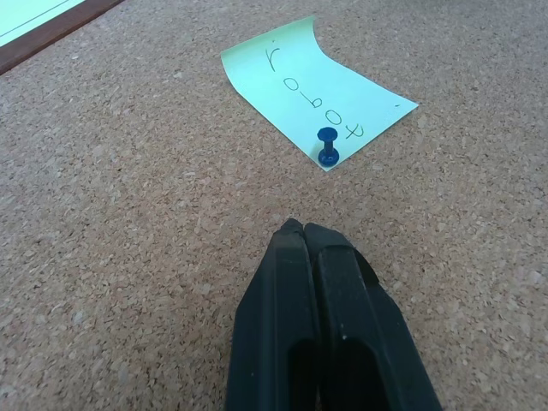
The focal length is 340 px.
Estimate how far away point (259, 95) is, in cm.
14.8
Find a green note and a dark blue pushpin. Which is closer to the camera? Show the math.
Green note: at (305, 93), depth ≈ 14.8 cm
Dark blue pushpin: at (328, 157), depth ≈ 12.5 cm
Compare the depths: 12.5 < 14.8
Closer to the camera: dark blue pushpin
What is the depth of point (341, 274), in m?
0.069
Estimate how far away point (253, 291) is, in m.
0.076
